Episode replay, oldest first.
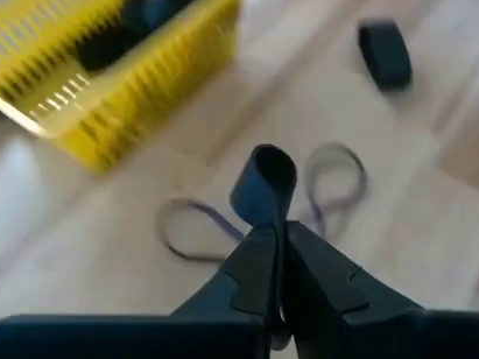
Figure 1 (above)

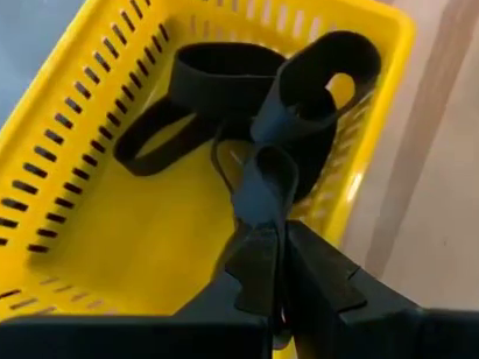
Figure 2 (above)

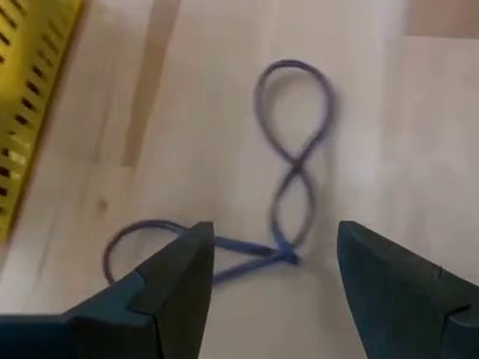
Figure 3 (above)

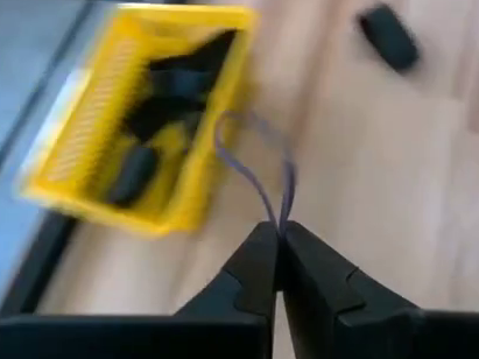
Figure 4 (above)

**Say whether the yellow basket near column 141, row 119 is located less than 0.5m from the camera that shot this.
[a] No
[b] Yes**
[b]

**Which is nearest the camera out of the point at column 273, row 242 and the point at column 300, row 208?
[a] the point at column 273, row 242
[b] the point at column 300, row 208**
[a]

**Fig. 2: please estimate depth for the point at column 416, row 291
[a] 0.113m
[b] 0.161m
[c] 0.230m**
[b]

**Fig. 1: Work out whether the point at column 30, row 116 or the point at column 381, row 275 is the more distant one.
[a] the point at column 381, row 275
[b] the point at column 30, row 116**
[b]

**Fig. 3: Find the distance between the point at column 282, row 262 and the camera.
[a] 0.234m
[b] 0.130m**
[b]

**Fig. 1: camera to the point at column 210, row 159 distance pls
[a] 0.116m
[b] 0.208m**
[b]

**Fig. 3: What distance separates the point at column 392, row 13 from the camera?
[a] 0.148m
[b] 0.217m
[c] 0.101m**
[a]

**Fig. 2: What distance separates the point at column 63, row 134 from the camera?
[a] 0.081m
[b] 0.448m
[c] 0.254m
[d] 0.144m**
[d]

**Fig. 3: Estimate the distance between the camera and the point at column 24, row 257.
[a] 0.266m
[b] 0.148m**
[b]

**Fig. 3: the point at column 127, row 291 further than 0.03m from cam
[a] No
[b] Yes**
[b]

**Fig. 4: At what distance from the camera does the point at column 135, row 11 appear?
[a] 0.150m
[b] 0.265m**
[b]

